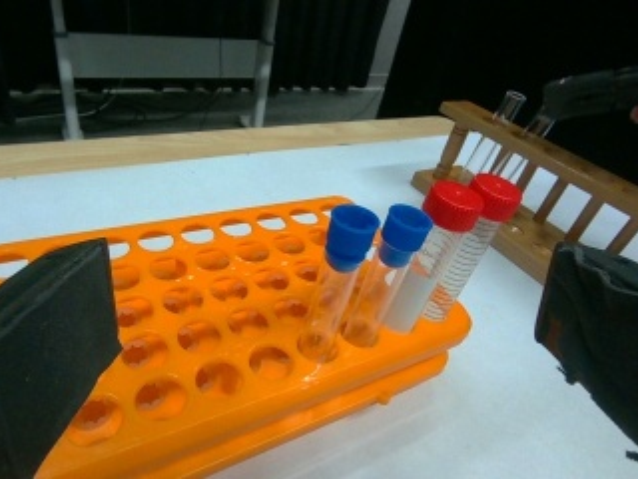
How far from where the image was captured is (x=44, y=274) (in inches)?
2.66

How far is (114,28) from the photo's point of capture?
168.4cm

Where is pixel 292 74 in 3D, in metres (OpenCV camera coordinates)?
(-0.152, -0.905, 2.380)

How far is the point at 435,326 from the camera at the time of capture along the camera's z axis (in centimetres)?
21.4

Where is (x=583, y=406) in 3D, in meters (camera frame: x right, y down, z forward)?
(0.151, 0.096, 0.259)

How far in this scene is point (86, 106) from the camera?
5.851ft

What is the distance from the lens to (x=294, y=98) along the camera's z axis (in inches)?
93.99

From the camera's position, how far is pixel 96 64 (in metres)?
1.472

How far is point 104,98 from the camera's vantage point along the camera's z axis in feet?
6.174

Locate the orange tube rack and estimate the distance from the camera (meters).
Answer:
[192,300], 0.196 meters

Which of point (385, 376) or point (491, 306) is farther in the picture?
point (491, 306)

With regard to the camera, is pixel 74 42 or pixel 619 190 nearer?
pixel 619 190

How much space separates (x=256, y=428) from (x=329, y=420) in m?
0.042

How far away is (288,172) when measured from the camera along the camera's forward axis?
40.8 cm

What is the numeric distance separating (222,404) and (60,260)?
0.101 m

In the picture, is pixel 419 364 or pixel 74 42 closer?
pixel 419 364

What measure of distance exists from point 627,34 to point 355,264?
1103 millimetres

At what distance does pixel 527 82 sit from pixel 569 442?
112.1cm
